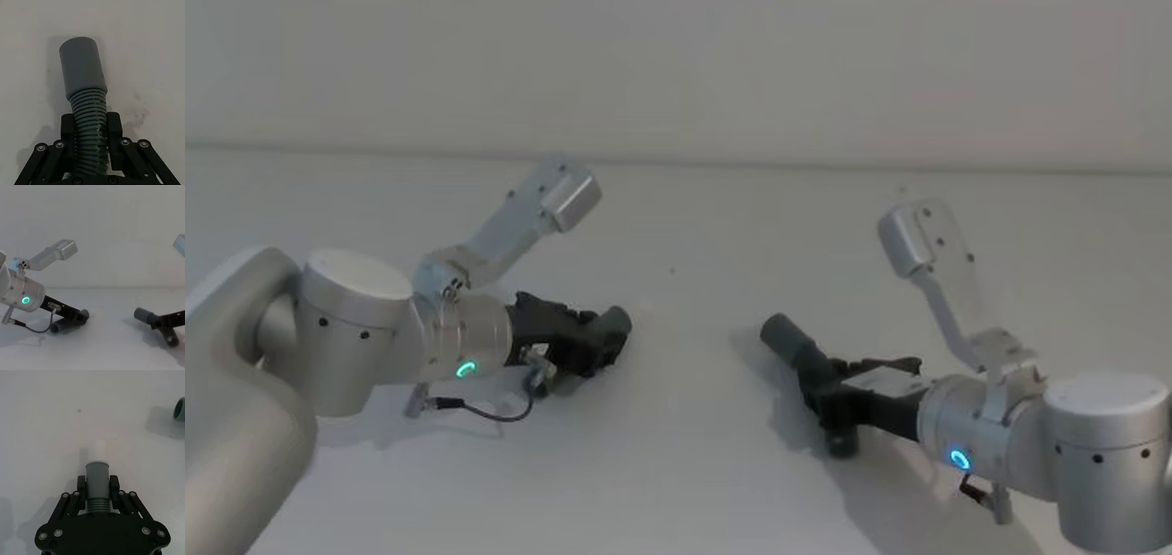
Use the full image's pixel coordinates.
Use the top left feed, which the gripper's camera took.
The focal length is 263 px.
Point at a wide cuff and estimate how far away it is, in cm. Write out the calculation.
Pixel: (80, 63)
Endpoints: (61, 70), (101, 62)
Size in the image = sqrt((101 - 61)**2 + (70 - 62)**2) = 41 px
Real size ~ 2.7 cm
Depth = focal length * real size / size in the image = 263 * 2.7 / 41 = 17.3 cm
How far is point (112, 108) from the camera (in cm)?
19.1
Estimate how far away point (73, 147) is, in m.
0.148
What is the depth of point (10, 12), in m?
0.222
